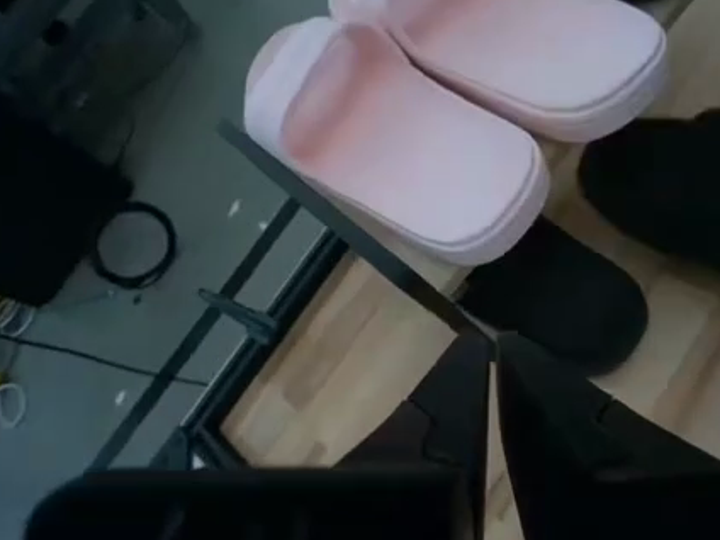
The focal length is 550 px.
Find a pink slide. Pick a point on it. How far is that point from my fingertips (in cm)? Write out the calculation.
Where the fingertips would meet: at (491, 360), depth ≈ 11.0 cm
Pink slide: at (408, 151), depth ≈ 30.0 cm
Ahead = object depth - fingertip depth = 30.0 - 11.0 = 19.0 cm
Right of the fingertips ≈ -2.7 cm
Down from the fingertips ≈ -8.0 cm
Straight-line distance = √(ahead² + right² + down²) = √(19.0² + (-2.7)² + (-8.0)²) = 20.8 cm
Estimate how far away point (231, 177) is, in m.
1.959
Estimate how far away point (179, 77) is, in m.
2.368
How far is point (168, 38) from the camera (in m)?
2.484
